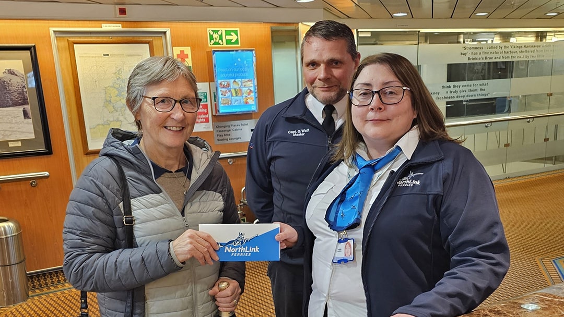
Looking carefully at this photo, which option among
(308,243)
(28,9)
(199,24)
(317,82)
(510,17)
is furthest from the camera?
(510,17)

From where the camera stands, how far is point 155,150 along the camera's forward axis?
4.87 ft

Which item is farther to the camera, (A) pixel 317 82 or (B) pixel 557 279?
(B) pixel 557 279

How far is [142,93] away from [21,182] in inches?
119

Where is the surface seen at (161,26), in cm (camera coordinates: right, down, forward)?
(-124, -136, 390)

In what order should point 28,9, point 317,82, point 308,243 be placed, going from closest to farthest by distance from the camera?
point 308,243 → point 317,82 → point 28,9

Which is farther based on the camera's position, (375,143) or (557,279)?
(557,279)

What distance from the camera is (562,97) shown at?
7.24 metres

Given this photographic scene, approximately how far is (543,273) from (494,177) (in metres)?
3.52

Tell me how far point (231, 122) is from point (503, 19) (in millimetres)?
5205

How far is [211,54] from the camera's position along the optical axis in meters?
4.11

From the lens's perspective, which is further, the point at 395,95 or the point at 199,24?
the point at 199,24

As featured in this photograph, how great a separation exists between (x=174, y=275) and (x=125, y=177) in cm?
41

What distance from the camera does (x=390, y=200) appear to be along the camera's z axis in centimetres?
129

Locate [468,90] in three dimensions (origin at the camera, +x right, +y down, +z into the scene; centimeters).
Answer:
(323, -117, 657)

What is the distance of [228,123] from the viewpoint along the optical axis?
4332 mm

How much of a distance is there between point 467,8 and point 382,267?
16.5 feet

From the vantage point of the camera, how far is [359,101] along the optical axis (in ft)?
4.66

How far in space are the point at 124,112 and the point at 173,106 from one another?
2.84 metres

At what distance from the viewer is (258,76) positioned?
4.34 meters

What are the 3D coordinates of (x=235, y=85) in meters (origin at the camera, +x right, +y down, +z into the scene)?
(-0.52, -0.81, 4.21)

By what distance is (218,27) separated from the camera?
4.09 metres

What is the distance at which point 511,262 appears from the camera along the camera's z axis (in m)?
3.93
